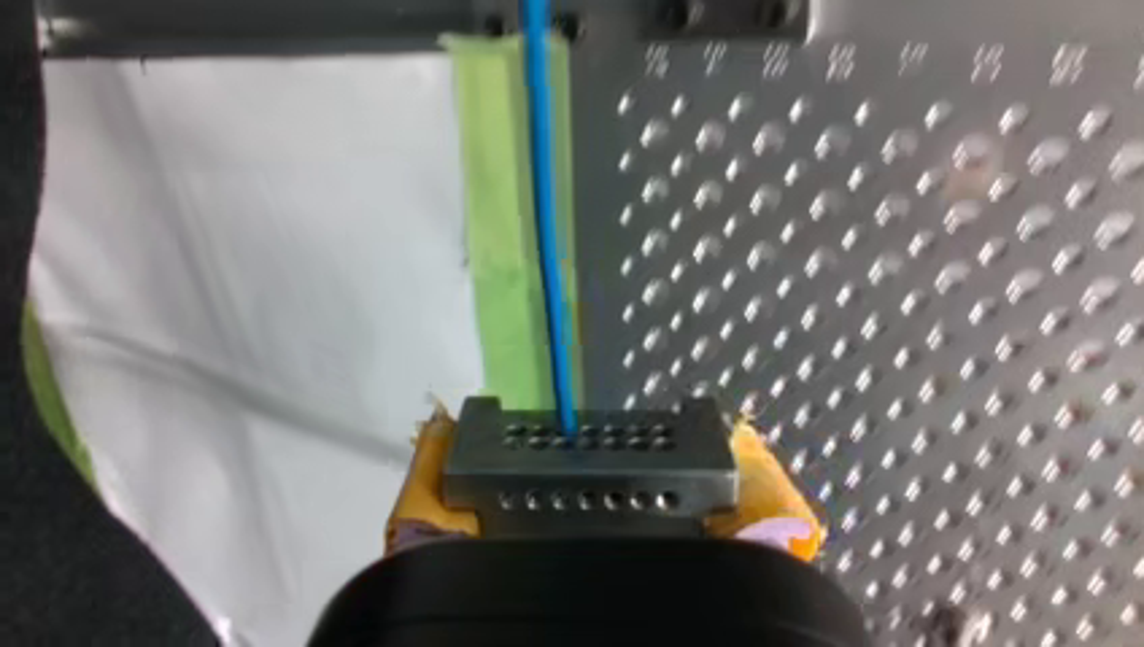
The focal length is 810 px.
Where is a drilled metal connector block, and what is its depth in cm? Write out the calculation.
Pixel: (632, 478)
Edge pixels: (446, 467), (732, 467)
Apparent size = 732 - 446 = 286 px
Physical size ≈ 3.9 cm
Depth = focal length * physical size / apparent size = 810 * 3.9 / 286 = 11.0 cm
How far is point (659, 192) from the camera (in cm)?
29.2
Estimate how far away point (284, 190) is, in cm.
38.5
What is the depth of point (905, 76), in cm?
23.9
